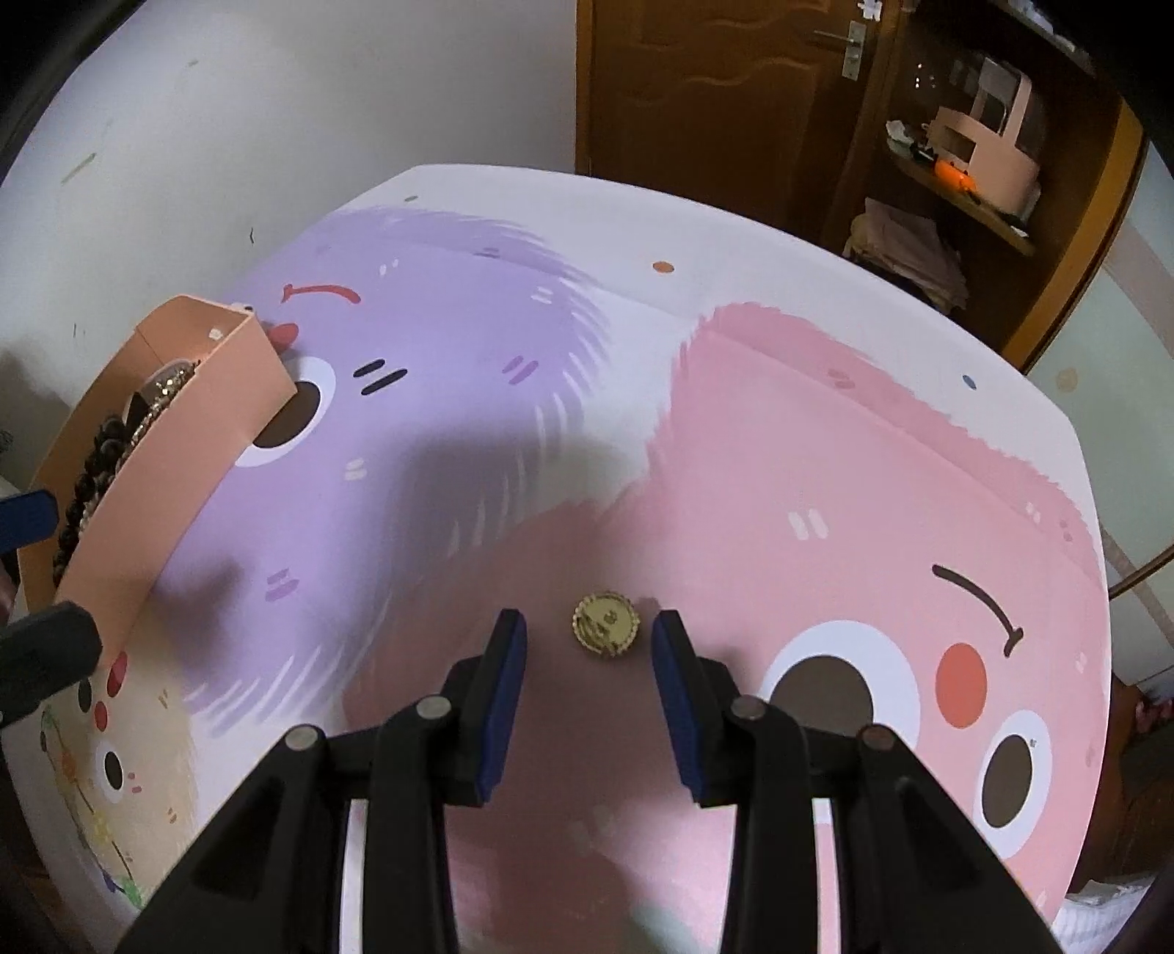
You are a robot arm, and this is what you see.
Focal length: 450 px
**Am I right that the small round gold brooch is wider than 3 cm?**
No

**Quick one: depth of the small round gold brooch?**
It's about 12.7 cm away.

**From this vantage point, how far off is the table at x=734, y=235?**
Depth: 25.3 cm.

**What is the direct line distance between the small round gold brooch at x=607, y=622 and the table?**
That's roughly 26.7 cm.

